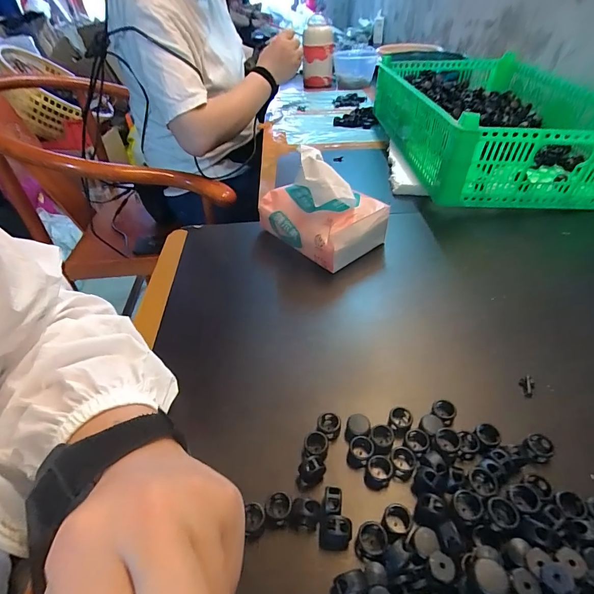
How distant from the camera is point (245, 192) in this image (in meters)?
1.012

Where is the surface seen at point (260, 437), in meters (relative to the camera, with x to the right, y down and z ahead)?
(-0.048, 0.184, 0.468)

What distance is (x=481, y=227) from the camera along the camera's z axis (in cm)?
47.2

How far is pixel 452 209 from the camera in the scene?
0.491 m

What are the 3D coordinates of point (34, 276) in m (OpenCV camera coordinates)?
(-0.190, -0.015, 0.260)

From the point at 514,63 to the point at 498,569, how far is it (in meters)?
0.898

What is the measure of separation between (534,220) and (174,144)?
745mm

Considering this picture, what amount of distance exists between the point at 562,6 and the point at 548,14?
1.43 inches

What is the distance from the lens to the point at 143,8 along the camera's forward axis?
24.80 inches

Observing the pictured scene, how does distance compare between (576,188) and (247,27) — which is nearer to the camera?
(576,188)

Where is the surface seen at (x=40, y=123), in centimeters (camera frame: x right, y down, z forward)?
(-120.1, -81.2, 167.7)

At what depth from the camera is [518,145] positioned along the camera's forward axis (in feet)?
1.432

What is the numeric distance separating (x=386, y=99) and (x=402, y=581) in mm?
781

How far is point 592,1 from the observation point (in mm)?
623

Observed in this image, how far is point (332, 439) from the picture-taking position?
26.1 centimetres

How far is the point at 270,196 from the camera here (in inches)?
17.76

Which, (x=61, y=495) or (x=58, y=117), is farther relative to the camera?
(x=58, y=117)

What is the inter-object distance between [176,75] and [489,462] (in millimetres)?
793

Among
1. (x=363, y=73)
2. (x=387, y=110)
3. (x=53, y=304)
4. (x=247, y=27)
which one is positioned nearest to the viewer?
(x=53, y=304)

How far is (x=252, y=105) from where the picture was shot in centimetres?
76.9

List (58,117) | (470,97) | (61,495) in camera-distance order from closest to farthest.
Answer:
(61,495) < (470,97) < (58,117)

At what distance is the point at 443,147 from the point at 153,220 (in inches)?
33.62

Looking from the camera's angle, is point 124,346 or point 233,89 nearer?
point 124,346
